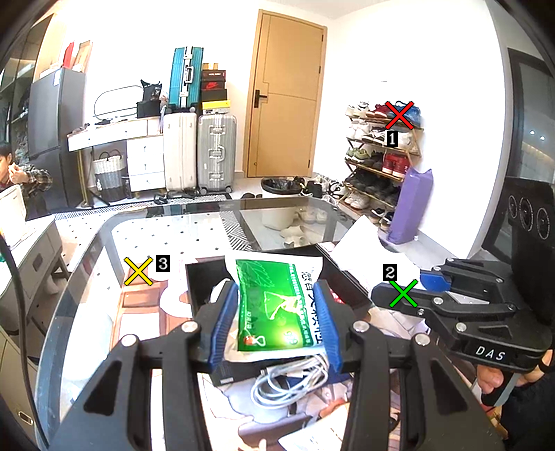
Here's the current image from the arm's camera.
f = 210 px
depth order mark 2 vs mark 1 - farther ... Mark 1
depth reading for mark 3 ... 300 millimeters
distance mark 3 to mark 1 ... 1682 millimeters
